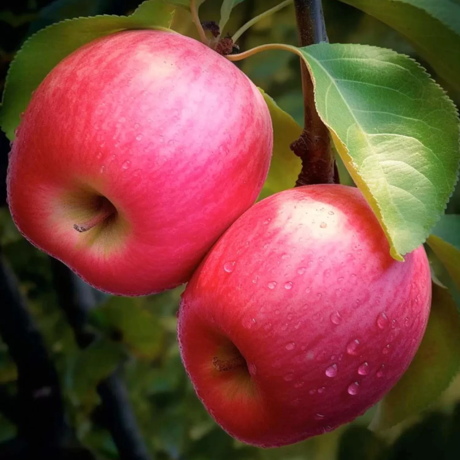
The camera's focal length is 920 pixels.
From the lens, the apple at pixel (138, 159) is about 239 millimeters away.
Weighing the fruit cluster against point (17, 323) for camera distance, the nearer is the fruit cluster.
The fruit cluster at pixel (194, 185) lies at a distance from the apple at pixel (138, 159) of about 17 millimeters.
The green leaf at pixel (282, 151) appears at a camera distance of 310 millimeters.
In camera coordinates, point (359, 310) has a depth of 238 millimeters.
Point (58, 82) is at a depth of 254 millimeters.
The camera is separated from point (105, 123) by 240 millimeters.
